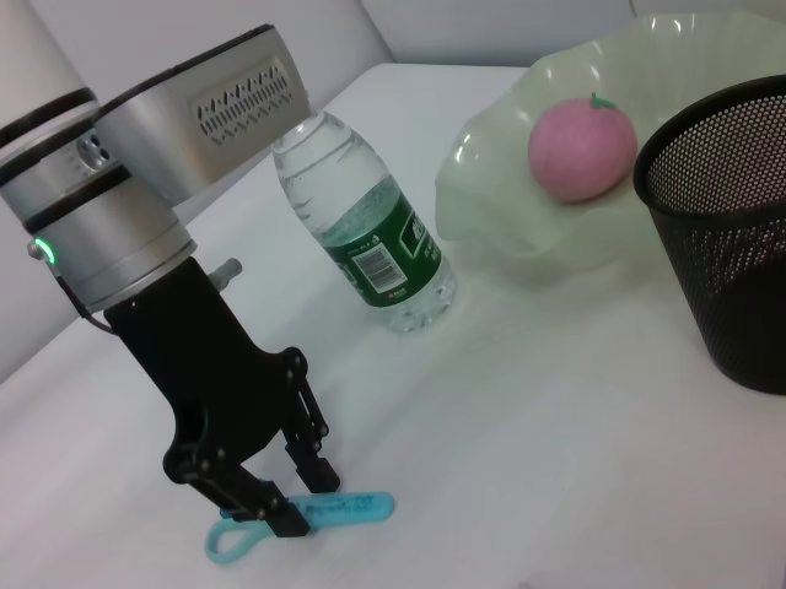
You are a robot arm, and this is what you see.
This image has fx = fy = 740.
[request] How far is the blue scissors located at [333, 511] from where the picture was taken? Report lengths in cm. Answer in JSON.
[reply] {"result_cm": 39.1}
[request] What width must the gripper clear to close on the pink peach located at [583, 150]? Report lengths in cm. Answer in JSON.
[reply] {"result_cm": 6.5}
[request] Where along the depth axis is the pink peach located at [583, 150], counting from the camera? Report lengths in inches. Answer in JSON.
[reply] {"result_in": 17.5}
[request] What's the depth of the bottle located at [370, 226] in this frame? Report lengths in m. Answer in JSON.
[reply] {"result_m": 0.427}
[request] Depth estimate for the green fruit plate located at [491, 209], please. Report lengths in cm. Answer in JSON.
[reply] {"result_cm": 48.9}
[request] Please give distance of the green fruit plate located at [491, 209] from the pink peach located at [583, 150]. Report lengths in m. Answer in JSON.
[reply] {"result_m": 0.073}
